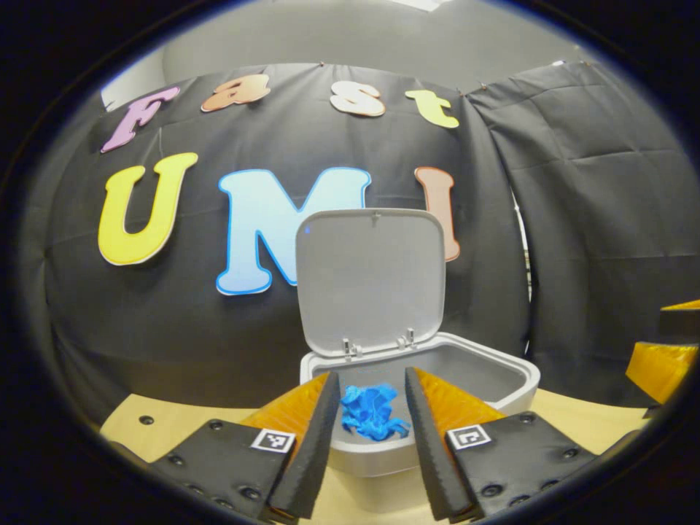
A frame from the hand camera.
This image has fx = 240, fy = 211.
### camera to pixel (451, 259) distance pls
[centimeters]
71.7cm

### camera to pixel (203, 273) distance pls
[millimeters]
489mm

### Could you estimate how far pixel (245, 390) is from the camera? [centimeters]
49.7cm

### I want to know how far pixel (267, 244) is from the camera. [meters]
0.526m

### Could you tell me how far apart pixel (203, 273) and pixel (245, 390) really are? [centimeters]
36.7cm

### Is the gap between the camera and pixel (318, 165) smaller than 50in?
Yes

